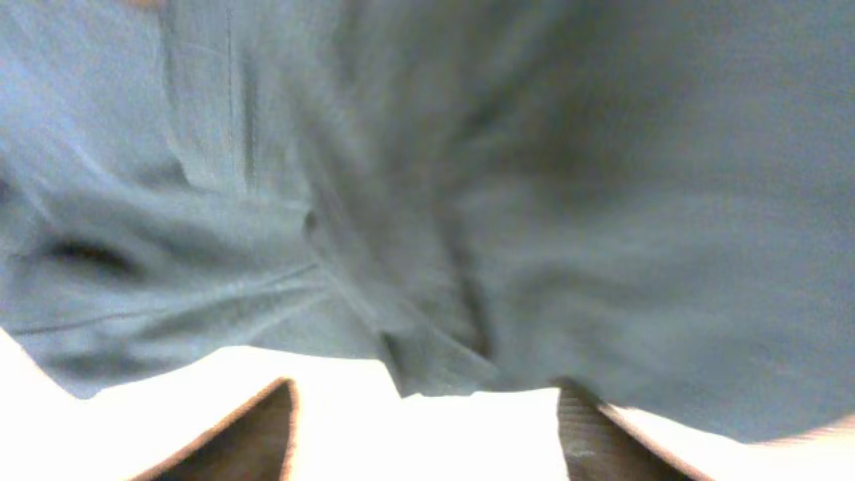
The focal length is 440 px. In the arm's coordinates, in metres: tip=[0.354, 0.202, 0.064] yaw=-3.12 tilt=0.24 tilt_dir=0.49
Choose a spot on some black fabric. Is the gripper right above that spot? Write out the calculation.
Black fabric: pixel (563, 165)
Going straight down, the gripper lands at: (473, 220)
Offset right in the image ~ 0.029 m
Offset up in the image ~ 0.024 m
Image right, in the arm's axes = (cos(yaw), sin(yaw)) = (cos(-3.12), sin(-3.12)) = (-1.000, -0.022)
Image up, in the arm's axes = (-sin(yaw), cos(yaw)) = (0.022, -1.000)
Move = offset right * image right + offset up * image up = 0.029 * (-1.000, -0.022) + 0.024 * (0.022, -1.000) = (-0.028, -0.025) m
Target = tip + move = (0.354, 0.202) + (-0.028, -0.025) = (0.326, 0.177) m
Distance to move = sqrt((-0.028)**2 + (-0.025)**2) = 0.038 m
Lined up (within 0.02 m)? 0.038 >= 0.02, so no
